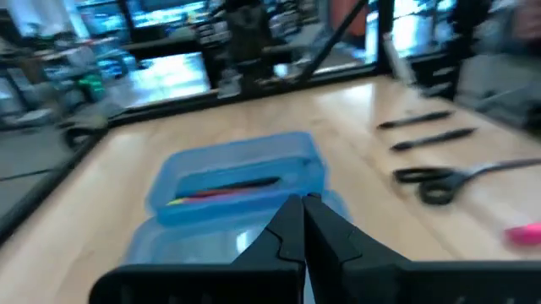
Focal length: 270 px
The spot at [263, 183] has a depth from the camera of 0.376 metres.
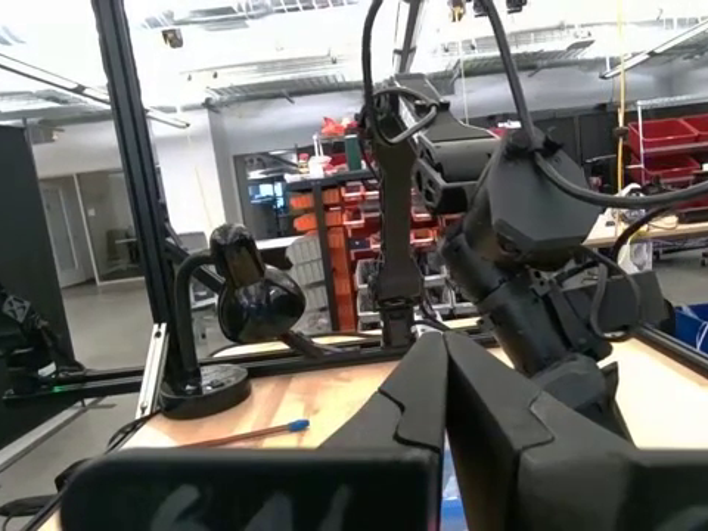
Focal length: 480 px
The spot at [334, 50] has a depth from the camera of 4.555 metres.
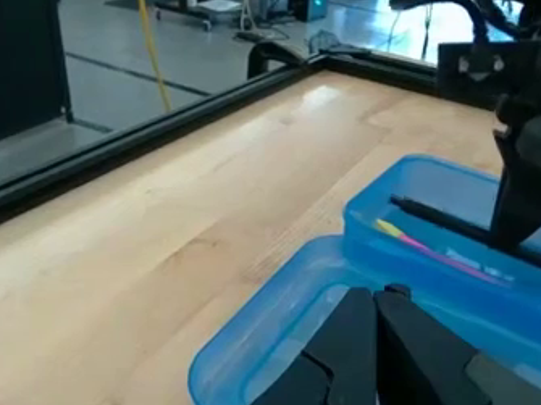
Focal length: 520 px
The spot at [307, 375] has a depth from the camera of 0.068 metres.
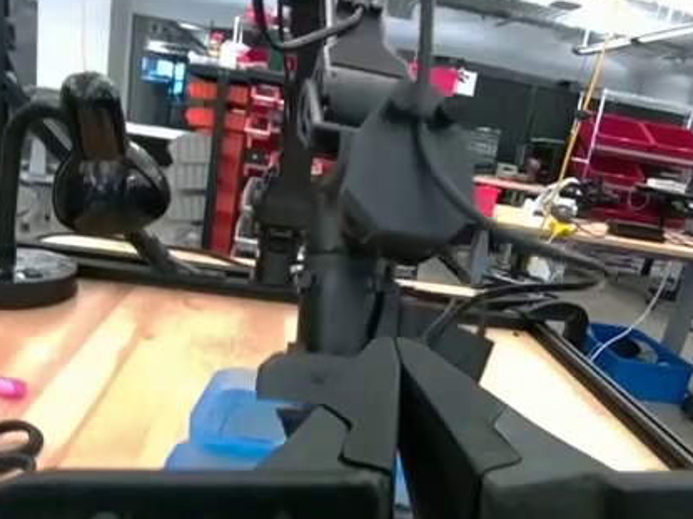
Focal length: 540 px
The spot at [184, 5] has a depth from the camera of 4.496 metres.
